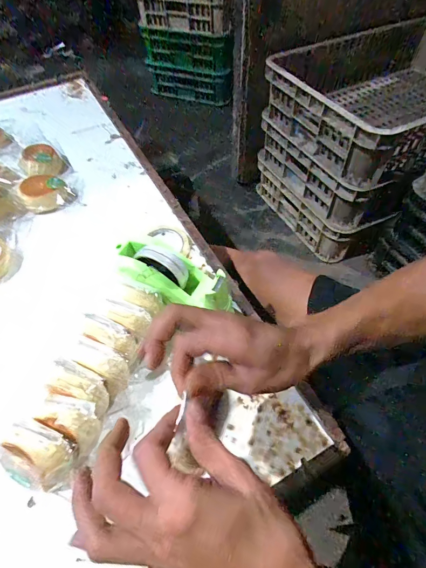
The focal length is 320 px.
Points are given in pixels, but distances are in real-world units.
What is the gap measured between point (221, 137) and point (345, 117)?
492 millimetres

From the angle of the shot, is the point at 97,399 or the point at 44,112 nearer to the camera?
the point at 97,399

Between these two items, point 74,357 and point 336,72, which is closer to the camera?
point 74,357

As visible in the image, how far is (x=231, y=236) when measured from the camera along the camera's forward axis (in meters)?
1.031

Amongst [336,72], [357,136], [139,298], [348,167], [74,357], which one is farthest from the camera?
[336,72]

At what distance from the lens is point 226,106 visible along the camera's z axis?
0.965 metres

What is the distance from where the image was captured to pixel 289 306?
576 mm

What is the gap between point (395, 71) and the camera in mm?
911

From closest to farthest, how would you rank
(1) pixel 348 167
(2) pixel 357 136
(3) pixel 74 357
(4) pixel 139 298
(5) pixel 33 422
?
(5) pixel 33 422 → (3) pixel 74 357 → (4) pixel 139 298 → (2) pixel 357 136 → (1) pixel 348 167

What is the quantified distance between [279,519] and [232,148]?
1.057 metres

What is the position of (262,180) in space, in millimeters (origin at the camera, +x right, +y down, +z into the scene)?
(165, -347, 1056)

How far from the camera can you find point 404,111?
908 millimetres

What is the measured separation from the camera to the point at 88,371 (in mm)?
385

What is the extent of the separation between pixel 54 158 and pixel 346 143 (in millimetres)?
656

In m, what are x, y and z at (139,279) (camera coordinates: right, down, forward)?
(-0.105, -0.007, 0.454)

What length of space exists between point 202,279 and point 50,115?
2.592ft

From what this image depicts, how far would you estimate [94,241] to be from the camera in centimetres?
63.9

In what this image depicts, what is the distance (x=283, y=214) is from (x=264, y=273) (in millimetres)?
475

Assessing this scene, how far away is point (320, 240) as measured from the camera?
0.881 m

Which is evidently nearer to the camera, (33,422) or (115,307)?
(33,422)

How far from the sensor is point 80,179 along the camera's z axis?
73.8 cm

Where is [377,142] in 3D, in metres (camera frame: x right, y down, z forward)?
(0.323, -0.277, 0.618)

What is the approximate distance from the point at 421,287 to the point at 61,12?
127.5 cm
